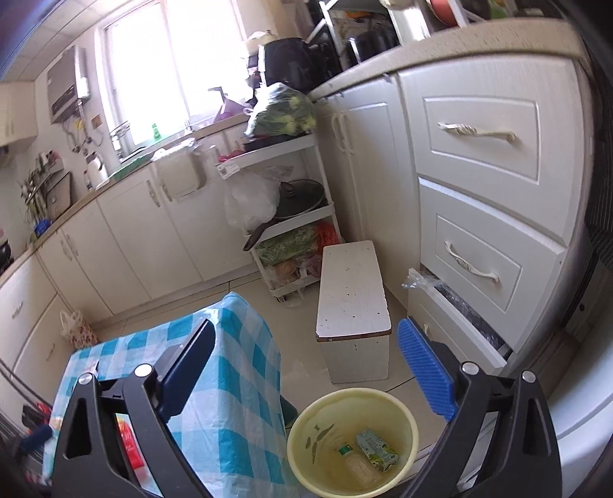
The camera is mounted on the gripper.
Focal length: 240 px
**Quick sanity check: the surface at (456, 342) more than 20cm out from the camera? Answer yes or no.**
Yes.

